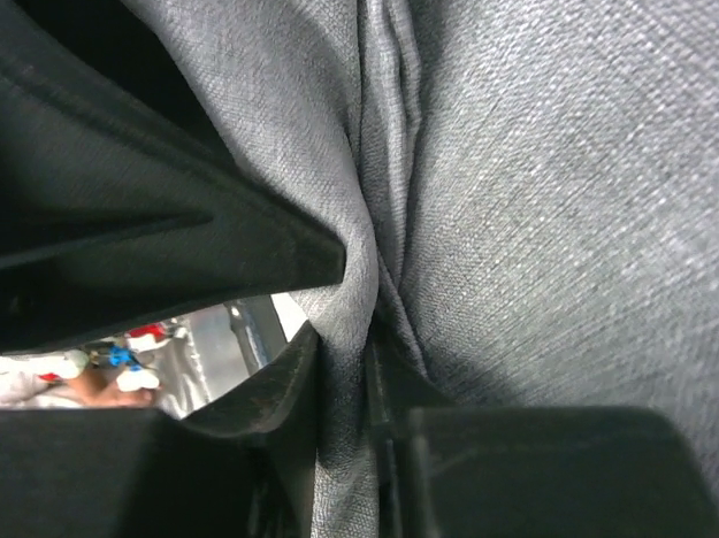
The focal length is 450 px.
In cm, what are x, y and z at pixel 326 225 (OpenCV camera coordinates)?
(-0.8, -1.0, 10.7)

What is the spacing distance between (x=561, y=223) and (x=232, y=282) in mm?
74

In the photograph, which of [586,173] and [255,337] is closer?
[586,173]

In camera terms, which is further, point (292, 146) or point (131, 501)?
point (292, 146)

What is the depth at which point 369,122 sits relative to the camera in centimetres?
10.6

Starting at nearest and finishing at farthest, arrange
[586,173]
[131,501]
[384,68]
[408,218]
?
1. [131,501]
2. [586,173]
3. [384,68]
4. [408,218]

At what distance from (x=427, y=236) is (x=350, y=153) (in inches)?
1.09

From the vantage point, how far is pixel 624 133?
0.07 meters

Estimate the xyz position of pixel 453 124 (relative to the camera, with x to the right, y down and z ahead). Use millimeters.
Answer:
(20, -31, 95)

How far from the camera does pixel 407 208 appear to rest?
115 millimetres

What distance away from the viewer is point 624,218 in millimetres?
71

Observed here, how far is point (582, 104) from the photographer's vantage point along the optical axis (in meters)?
0.07

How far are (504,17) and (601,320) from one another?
0.06 m

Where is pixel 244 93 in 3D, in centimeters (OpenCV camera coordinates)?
(-2.3, -3.5, 9.1)

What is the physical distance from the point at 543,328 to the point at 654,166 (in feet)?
0.13

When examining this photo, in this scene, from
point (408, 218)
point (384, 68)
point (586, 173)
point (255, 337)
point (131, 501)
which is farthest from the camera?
point (255, 337)

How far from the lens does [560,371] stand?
91 mm

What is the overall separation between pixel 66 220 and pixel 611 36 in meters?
0.11

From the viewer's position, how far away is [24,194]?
3.57 inches

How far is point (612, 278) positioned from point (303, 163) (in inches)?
2.55

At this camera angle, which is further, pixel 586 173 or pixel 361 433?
pixel 361 433

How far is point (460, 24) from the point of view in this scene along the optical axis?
0.282ft

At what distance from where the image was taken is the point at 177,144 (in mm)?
91
